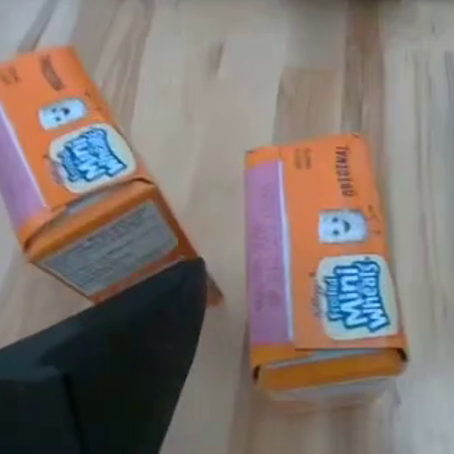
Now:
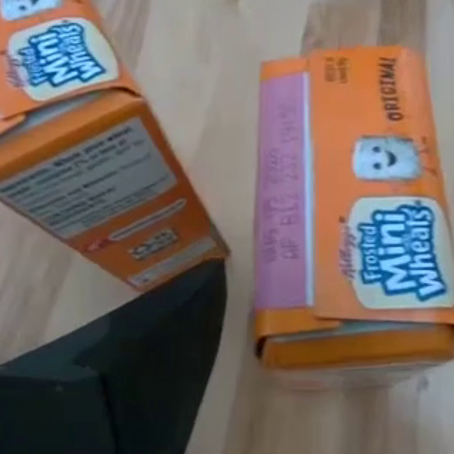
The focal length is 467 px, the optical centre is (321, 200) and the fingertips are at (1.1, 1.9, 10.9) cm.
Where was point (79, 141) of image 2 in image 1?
[107, 221]
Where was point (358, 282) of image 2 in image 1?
[325, 321]
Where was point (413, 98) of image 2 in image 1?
[362, 178]
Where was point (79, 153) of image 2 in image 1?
[106, 229]
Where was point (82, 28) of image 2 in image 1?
[105, 132]
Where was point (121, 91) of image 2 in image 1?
[139, 181]
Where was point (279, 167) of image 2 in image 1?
[263, 236]
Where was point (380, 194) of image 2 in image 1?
[338, 254]
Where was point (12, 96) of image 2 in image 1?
[56, 191]
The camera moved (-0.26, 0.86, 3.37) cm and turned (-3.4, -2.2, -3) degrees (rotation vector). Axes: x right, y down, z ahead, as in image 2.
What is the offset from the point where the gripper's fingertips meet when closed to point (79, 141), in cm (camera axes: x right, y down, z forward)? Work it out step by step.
In image 1: (107, 221)
Lens distortion: small
With the camera's turn undone = (107, 221) rotated by (3.4, 2.2, 3) degrees = (128, 183)
Parallax in x = 128 - 79 = 49 px
Pixels from centre = 128 - 321 = -193 px
Depth = (focal length × move right - pixels from centre × move ahead) / parallax = (467 × (-0.26) - (-193) × 3.37) / 49 = (-121.42 - (-650.41)) / 49 = 528.99 / 49 = 10.8 cm
Right of the camera = (x - centre x) × depth / focal length = (79 - 321) × 10.8 / 467 = -5.6 cm
Down from the camera = (y - centre y) × depth / focal length = (141 - 200) × 10.8 / 467 = -1.4 cm
Offset = (right, down, depth) - fingertips = (-5.6, -1.4, 10.8) - (1.1, 1.9, 10.9) = (-6.7, -3.3, -0.1) cm
Between the fingers? no
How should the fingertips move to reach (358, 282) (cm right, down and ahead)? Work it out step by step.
In image 1: (325, 321)
Lens distortion: small
With the camera's turn undone = (325, 321) rotated by (3.4, 2.2, 3) degrees = (337, 292)
Parallax in x = 337 - 358 = -21 px
Pixels from centre = 337 - 321 = 16 px
Depth = (focal length × move right - pixels from centre × move ahead) / parallax = (467 × (-0.26) - 16 × 3.37) / (-21) = (-121.42 - 53.92) / (-21) = -175.34 / (-21) = 8.3 cm
Right of the camera = (x - centre x) × depth / focal length = (358 - 321) × 8.3 / 467 = 0.7 cm
Down from the camera = (y - centre y) × depth / focal length = (282 - 200) × 8.3 / 467 = 1.5 cm
Offset = (right, down, depth) - fingertips = (0.7, 1.5, 8.3) - (1.1, 1.9, 10.9) = (-0.4, -0.4, -2.6) cm
Between the fingers? maybe
